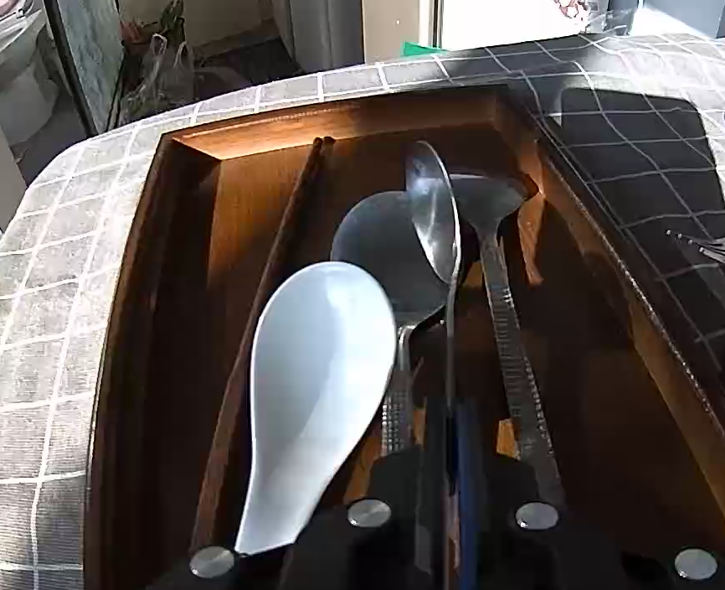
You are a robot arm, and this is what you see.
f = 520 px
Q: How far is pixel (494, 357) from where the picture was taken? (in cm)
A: 15.2cm
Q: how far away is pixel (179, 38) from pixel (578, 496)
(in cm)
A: 172.2cm
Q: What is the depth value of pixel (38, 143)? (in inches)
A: 59.9in
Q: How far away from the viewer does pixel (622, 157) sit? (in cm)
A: 23.3cm
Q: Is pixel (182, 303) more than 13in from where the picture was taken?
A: No
